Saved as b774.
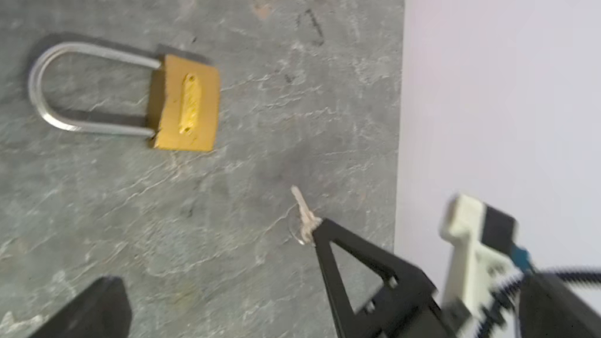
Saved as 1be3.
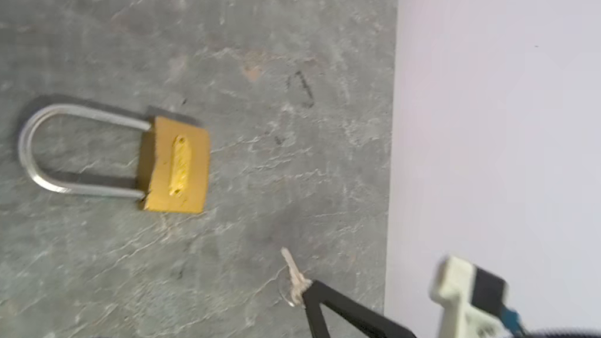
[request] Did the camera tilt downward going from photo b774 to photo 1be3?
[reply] no
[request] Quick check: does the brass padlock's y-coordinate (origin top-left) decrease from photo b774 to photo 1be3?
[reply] no
